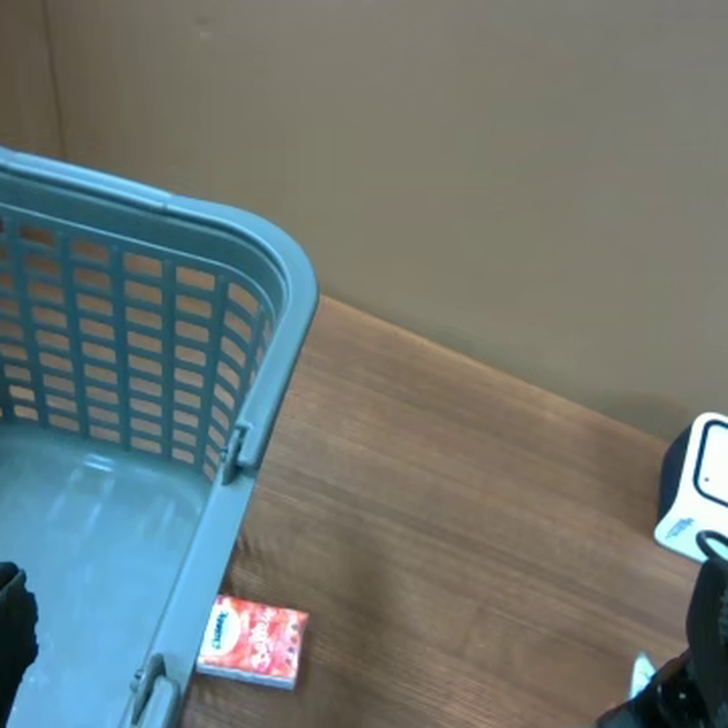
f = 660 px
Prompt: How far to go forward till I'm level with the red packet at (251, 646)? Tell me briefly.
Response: To be level with the red packet at (251, 646), the gripper must still advance 0.265 metres.

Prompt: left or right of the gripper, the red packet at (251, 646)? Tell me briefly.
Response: Relative to my fingers, the red packet at (251, 646) is on my left.

